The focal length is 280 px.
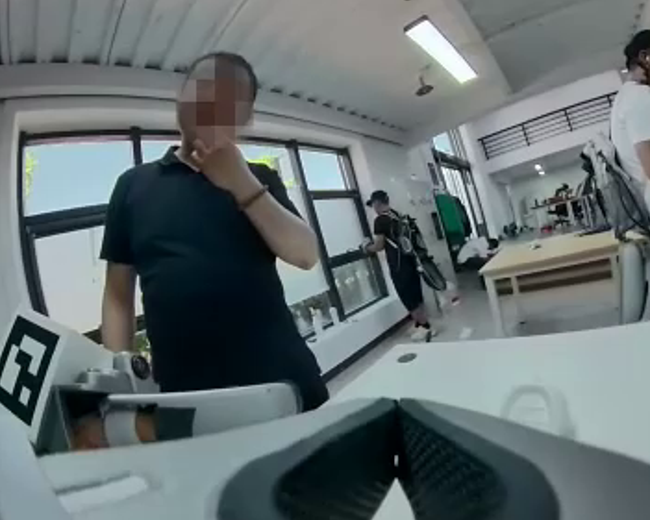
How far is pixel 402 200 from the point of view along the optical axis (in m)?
3.294

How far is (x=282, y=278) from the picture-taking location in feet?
9.703

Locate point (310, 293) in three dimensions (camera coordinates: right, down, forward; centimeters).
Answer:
(-16.8, 36.6, 310.5)

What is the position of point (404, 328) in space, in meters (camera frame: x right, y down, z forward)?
(1.005, 0.898, 3.429)

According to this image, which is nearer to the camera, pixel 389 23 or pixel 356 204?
pixel 389 23

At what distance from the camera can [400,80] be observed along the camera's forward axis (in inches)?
108.88

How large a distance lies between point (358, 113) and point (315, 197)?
129.7 cm

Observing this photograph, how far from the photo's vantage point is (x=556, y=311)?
1.976 meters

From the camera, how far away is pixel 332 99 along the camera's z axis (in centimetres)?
298.1

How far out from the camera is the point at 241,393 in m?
0.147

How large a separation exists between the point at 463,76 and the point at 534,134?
124.31 inches

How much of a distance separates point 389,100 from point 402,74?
55.0 cm

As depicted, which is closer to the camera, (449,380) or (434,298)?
(449,380)

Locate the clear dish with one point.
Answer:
(536, 408)

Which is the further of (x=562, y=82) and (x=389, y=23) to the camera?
(x=562, y=82)

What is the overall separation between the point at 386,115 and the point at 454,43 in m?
1.546

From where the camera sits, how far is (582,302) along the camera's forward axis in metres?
1.882

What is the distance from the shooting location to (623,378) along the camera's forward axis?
0.855ft
